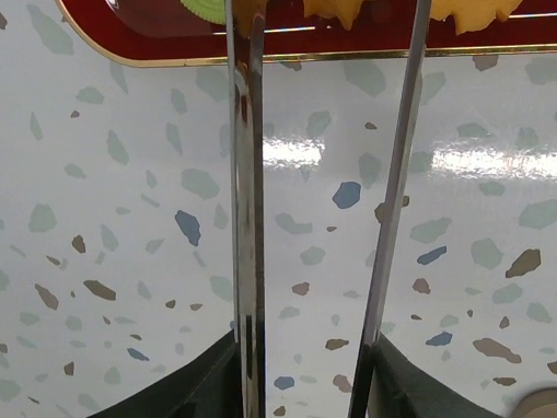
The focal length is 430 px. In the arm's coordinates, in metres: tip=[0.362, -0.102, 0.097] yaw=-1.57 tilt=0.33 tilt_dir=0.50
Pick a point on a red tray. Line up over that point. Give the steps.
Red tray: at (138, 31)
Where the gripper would land: (339, 228)
Error right in the picture ≈ -0.085 m
Error up in the picture ≈ 0.088 m
Picture right, in the arm's axes = (cos(yaw), sin(yaw)) = (cos(-1.57), sin(-1.57)) = (0.001, -1.000)
Picture up, in the arm's axes = (-sin(yaw), cos(yaw)) = (1.000, 0.001)
Move = error right · picture right + error up · picture up = -0.085 · (0.001, -1.000) + 0.088 · (1.000, 0.001) = (0.088, 0.085) m
Goal = tip + move = (0.362, -0.102) + (0.088, 0.085) = (0.450, -0.017) m
Distance to move = √(0.088² + 0.085²) = 0.122 m
Lined up already (within 0.02 m)? 0.122 ≥ 0.02, so no
